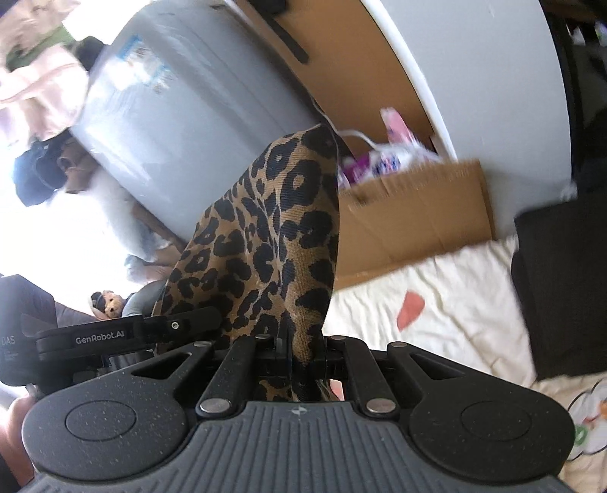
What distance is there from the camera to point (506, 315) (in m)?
0.36

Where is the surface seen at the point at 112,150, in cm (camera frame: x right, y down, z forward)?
(-50.4, -29.1, 58.8)

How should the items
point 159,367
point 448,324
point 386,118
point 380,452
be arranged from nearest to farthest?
point 380,452 → point 159,367 → point 448,324 → point 386,118

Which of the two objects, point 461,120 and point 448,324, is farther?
point 448,324

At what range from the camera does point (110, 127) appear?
0.53 metres

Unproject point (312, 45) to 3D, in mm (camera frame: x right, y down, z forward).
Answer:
(23, -535, 560)

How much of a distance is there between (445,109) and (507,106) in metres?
0.10

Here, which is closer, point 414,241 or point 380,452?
point 380,452

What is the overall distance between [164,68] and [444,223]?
60.7 centimetres

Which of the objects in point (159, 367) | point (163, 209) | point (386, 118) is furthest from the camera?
point (163, 209)

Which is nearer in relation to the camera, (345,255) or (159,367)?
(159,367)

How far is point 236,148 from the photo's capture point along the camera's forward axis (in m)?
0.56

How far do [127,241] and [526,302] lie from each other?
985 millimetres

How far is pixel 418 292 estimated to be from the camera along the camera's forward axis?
0.50 meters

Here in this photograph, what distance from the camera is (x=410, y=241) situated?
50.3 cm

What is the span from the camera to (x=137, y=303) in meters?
0.83

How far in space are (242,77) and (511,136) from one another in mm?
547

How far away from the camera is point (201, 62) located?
444 millimetres

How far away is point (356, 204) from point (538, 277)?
337 mm

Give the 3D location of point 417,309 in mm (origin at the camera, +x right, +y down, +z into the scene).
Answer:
(209, 90, 488)

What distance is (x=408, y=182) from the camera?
0.44 metres

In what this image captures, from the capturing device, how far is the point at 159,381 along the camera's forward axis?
0.200 feet

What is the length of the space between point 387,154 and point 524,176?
0.856 feet
